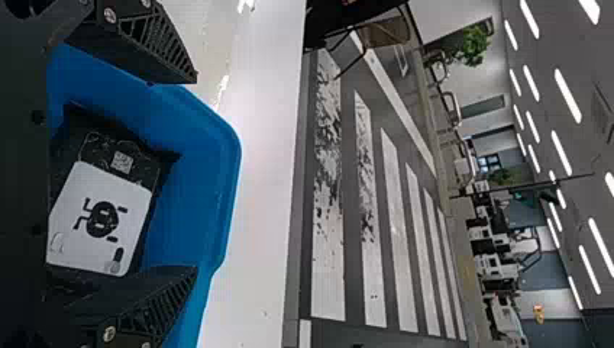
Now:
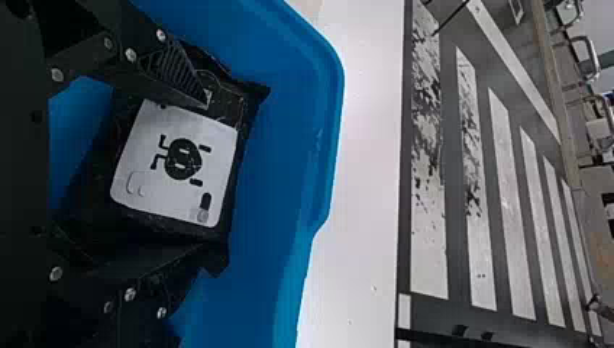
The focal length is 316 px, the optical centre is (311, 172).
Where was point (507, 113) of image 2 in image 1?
[396, 151]
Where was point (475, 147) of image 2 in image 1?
[370, 179]
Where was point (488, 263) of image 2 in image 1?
[380, 284]
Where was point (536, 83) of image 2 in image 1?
[418, 125]
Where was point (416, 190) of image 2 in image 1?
[317, 219]
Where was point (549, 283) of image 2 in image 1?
[428, 298]
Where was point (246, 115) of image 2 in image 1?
[160, 178]
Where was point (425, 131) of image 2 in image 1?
[326, 164]
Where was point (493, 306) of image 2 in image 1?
[383, 324]
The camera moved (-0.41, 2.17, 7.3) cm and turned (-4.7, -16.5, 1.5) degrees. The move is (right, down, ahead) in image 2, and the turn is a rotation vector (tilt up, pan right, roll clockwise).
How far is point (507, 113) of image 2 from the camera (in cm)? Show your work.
Match in image 1: (396, 151)
Lens distortion: small
Without the rotation = (396, 151) rotated by (4.7, 16.5, -1.5) degrees = (506, 116)
Shift in y = 116 − 113 = 3 px, too small to triangulate
Depth by eye ≈ 357.4 cm
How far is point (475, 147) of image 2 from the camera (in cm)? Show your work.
Match in image 1: (370, 179)
Lens distortion: small
Without the rotation = (370, 179) rotated by (4.7, 16.5, -1.5) degrees = (473, 149)
Shift in x = 473 − 475 = -2 px, too small to triangulate
Depth by eye ≈ 267.4 cm
